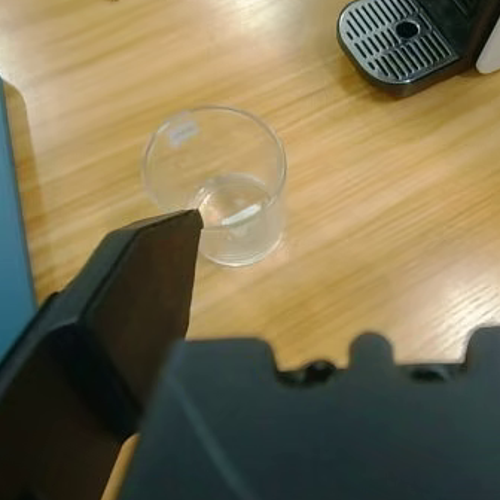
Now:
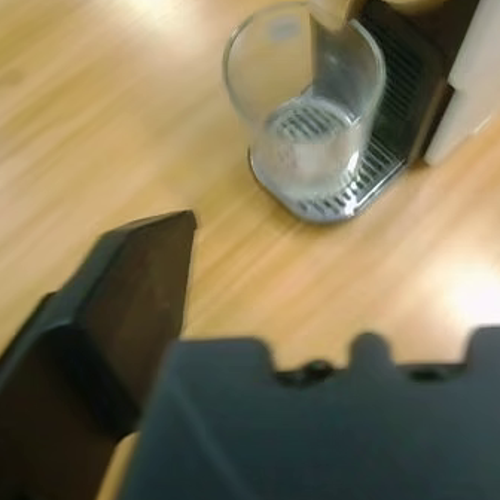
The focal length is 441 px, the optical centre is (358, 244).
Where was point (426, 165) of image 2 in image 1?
[476, 73]
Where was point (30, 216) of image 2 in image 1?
[154, 29]
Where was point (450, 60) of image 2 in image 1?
out of view
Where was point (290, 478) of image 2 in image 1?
on the gripper
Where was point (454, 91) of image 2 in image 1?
out of view
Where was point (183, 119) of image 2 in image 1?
out of view
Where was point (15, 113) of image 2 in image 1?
out of view
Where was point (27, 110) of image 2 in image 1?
out of view
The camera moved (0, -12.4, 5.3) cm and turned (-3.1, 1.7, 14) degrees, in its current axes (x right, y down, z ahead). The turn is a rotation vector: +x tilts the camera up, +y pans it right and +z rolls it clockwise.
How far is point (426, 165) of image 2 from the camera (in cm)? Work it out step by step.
In image 1: (476, 73)
Lens distortion: small
With the camera's turn undone = (476, 73) rotated by (3.1, -1.7, -14) degrees = (416, 24)
Shift in y = 24 − 165 = -141 px
Pixels from centre = 24 − 244 = -220 px
Depth = (focal length × move down − pixels from centre × move ahead) / shift = (441 × (-12.4) − (-220) × 5.3) / (-141) = (-5468.4 − (-1166)) / (-141) = -4302.4 / (-141) = 30.5 cm
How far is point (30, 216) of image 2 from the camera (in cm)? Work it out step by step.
In image 1: (154, 29)
Lens distortion: small
With the camera's turn undone = (154, 29) rotated by (3.1, -1.7, -14) degrees = (81, 56)
Shift in y = 56 − 216 = -160 px
Pixels from centre = 56 − 244 = -188 px
Depth = (focal length × move down − pixels from centre × move ahead) / shift = (441 × (-12.4) − (-188) × 5.3) / (-160) = (-5468.4 − (-996.4)) / (-160) = -4472 / (-160) = 27.9 cm
